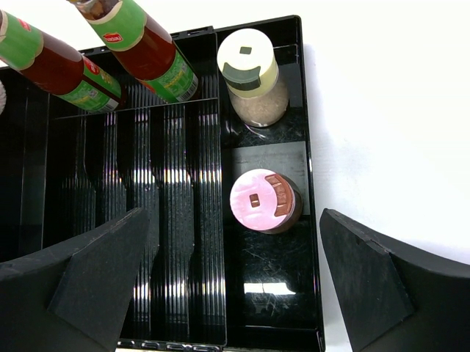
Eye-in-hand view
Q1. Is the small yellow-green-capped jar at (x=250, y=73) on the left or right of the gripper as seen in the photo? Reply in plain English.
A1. To center on the small yellow-green-capped jar at (x=250, y=73), the arm must translate right.

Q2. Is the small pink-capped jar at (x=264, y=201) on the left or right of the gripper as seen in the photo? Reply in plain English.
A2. To center on the small pink-capped jar at (x=264, y=201), the arm must translate right.

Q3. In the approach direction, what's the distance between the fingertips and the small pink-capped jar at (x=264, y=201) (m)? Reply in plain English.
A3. The approach depth from the fingertips to the small pink-capped jar at (x=264, y=201) is about 0.044 m.

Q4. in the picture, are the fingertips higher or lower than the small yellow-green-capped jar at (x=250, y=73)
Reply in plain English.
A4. In the picture, the fingertips appear lower than the small yellow-green-capped jar at (x=250, y=73).

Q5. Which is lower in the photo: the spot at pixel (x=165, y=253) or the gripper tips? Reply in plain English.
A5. In the photo, the spot at pixel (x=165, y=253) appears lower than the gripper tips.

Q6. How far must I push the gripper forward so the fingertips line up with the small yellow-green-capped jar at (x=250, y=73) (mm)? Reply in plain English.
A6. Depth-wise, along the approach, the small yellow-green-capped jar at (x=250, y=73) lies in front of the fingers by 130 mm.

